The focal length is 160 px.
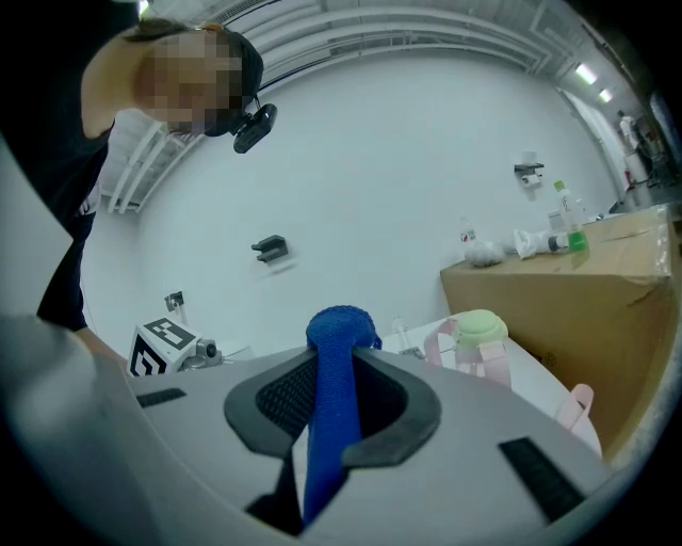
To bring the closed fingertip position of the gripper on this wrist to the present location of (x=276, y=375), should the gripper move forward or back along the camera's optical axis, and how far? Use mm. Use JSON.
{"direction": "back", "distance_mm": 45}

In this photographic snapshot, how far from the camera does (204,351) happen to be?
6.12 inches

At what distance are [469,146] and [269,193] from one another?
1346 mm

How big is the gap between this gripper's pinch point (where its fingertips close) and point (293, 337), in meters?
0.902

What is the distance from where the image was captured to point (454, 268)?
2.174 feet

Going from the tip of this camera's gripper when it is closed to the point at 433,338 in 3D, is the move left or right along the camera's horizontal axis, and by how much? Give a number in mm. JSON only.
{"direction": "right", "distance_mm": 193}

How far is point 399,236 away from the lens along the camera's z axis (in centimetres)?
79.5

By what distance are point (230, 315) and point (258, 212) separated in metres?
0.727

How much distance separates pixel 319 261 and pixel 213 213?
37.57 inches

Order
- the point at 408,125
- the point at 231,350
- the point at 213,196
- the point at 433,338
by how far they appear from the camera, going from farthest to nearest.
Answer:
the point at 213,196, the point at 408,125, the point at 231,350, the point at 433,338

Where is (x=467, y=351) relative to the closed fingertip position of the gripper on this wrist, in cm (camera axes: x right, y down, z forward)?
(18.8, 6.3, 6.9)

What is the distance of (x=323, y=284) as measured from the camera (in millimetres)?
864

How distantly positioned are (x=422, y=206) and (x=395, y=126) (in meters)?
0.585

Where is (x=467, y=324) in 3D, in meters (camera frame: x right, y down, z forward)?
(0.184, 0.079, 0.187)

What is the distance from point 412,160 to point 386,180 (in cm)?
22.0

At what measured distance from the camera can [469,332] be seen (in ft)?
0.579

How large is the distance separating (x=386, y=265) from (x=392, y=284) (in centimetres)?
10.4

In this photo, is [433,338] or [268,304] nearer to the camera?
[433,338]

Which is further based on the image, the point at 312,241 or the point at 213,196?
the point at 213,196

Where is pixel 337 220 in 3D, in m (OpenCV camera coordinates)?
(-0.006, -0.267, 0.854)

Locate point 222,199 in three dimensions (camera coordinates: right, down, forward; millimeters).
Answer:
(-882, -526, 1011)

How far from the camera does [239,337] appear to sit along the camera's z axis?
969mm

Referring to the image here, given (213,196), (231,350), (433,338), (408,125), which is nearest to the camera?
(433,338)

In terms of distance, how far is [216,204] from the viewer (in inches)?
40.21

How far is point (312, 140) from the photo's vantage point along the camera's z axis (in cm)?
89.1

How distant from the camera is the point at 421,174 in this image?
77.4 centimetres

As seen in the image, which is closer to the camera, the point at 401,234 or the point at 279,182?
the point at 401,234
